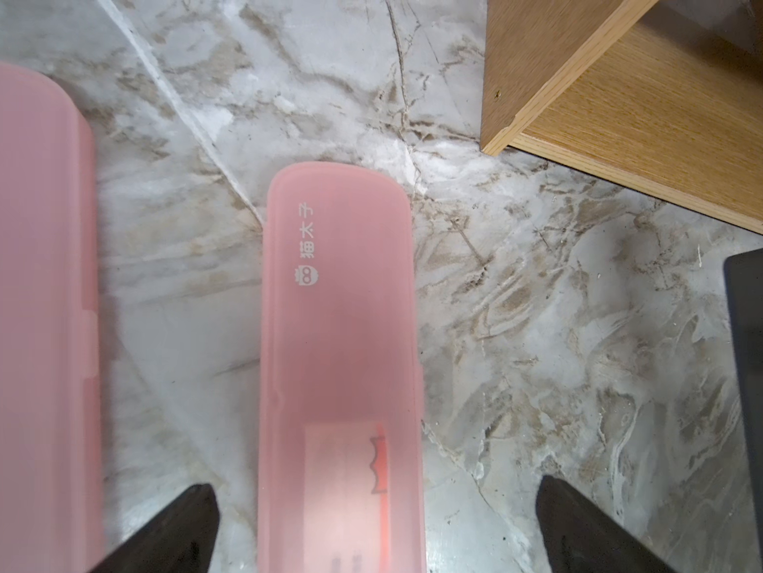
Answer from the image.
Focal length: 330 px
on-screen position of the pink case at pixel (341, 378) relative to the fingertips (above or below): Above.
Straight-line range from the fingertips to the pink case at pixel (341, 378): 6.4 cm.
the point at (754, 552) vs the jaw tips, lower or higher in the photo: Lower.
